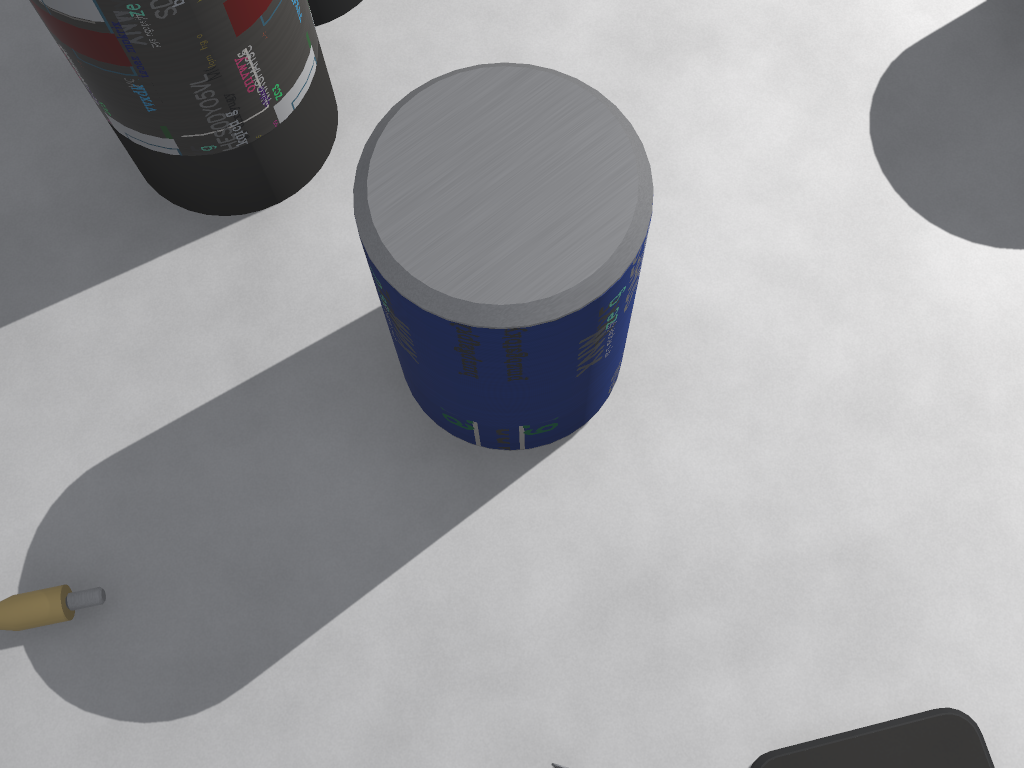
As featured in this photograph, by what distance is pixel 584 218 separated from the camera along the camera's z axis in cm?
26.4

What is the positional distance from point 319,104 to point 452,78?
11.1 cm

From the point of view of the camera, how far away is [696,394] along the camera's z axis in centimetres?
36.5

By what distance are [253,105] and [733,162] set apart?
168mm

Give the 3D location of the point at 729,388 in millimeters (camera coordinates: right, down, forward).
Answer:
(72, 1, 365)

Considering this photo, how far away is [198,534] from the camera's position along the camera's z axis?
1.155ft

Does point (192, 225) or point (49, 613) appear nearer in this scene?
point (49, 613)

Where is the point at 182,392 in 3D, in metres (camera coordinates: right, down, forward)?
(-0.110, 0.003, 0.369)

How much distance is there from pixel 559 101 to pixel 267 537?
0.17 m

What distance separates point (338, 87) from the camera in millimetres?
408

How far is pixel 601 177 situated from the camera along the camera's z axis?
0.879 ft

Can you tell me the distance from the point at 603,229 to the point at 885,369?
0.15 metres

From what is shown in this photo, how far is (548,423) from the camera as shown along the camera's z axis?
1.097 feet

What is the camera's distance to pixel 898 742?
12.55 inches

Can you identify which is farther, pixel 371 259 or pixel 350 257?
pixel 350 257

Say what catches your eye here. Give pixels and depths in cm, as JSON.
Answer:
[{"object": "can", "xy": [506, 247], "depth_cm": 26.2}]

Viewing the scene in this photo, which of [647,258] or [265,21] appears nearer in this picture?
[265,21]

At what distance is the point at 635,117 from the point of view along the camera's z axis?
40.1cm
